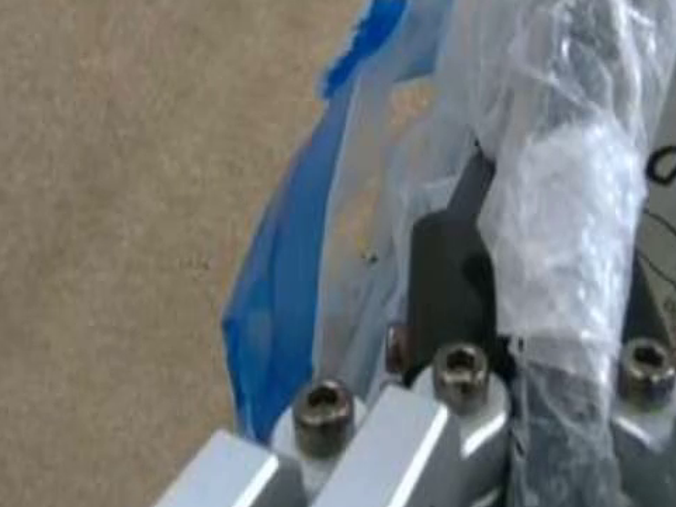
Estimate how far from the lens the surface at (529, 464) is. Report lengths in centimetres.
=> 9 cm
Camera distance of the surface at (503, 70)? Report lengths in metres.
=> 0.12 m
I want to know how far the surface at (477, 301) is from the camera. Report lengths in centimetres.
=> 11 cm
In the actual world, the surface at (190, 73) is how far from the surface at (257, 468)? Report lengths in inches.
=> 17 in
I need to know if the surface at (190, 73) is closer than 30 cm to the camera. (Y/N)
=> N
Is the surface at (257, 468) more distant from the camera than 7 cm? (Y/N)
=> Y
